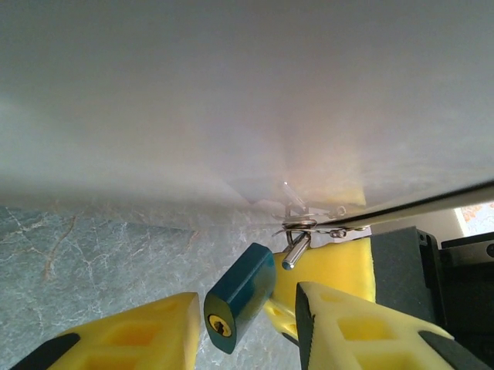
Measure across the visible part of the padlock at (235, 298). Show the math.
Real size ≈ 3.1 cm
Endpoints: (210, 337), (269, 249)
Size in the image = √((269 - 210)² + (337 - 249)²) = 106 px
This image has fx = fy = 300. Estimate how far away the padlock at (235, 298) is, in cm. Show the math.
Depth = focal length · real size / size in the image = 300 · 3.1 / 106 = 8.8 cm
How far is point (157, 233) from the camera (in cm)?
19.2
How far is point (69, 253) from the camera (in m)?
0.139
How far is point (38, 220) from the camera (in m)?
0.128
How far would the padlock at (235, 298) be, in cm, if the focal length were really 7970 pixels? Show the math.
Depth = focal length · real size / size in the image = 7970 · 3.1 / 106 = 233.1 cm
